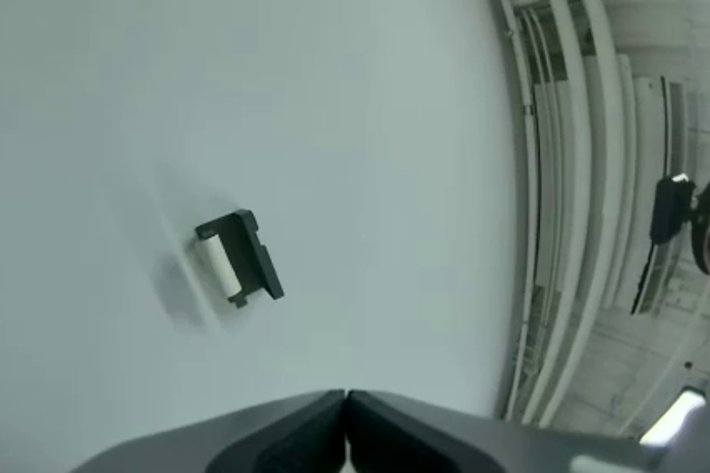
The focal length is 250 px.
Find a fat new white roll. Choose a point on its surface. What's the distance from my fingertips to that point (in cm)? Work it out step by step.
Where the fingertips would meet: at (358, 380), depth ≈ 11.0 cm
Fat new white roll: at (222, 267), depth ≈ 37.7 cm
Forward = object depth - fingertip depth = 37.7 - 11.0 = 26.7 cm
Right of the fingertips ≈ -19.6 cm
Down from the fingertips ≈ -5.0 cm
Straight-line distance = sqrt(forward^2 + right^2 + down^2) = sqrt(26.7^2 + (-19.6)^2 + (-5.0)^2) = 33.5 cm
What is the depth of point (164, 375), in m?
0.43
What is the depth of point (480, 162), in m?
0.84
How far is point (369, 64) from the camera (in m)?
0.52
